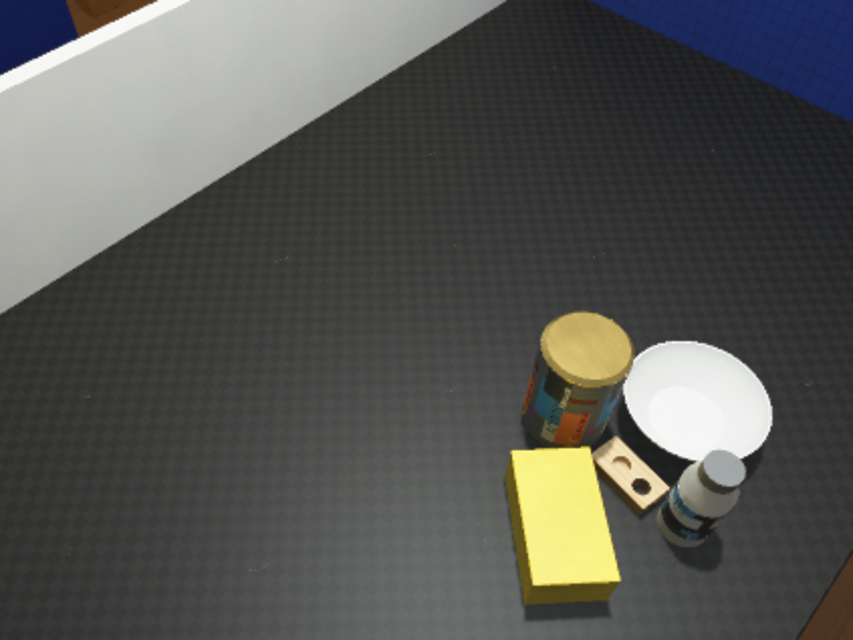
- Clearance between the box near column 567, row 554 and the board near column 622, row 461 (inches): 0.4
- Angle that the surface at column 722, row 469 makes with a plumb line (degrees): 89
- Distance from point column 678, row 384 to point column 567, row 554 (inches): 8.8
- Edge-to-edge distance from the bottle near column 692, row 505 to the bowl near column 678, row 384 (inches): 0.7
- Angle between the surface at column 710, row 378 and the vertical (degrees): 46
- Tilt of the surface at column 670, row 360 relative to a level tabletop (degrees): 49
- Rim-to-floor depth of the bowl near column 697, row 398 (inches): 1.2
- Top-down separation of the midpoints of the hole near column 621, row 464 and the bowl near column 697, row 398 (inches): 3.3
